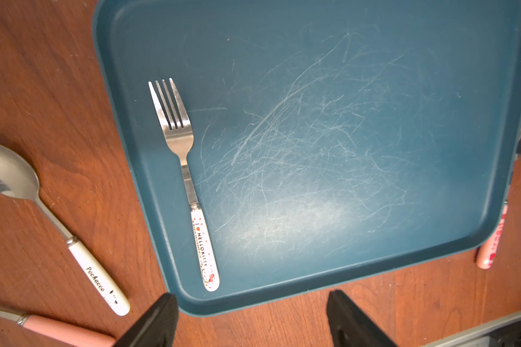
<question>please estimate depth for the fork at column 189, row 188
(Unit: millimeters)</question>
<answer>Somewhere near 175 millimetres.</answer>
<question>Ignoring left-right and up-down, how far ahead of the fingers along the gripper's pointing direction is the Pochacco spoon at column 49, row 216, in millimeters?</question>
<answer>74 millimetres along the approach axis.</answer>
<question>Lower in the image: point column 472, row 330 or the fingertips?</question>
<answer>Point column 472, row 330 is lower in the image.</answer>
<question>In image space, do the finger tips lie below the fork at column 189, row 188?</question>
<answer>Yes.</answer>
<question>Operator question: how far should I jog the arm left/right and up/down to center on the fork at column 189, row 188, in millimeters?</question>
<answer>That's 58 millimetres to the left and 3 millimetres up.</answer>
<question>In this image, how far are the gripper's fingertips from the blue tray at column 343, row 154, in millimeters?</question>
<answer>Around 150 millimetres to the blue tray at column 343, row 154.</answer>
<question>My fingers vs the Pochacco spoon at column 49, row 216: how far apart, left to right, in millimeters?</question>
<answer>Roughly 172 millimetres to the left.</answer>
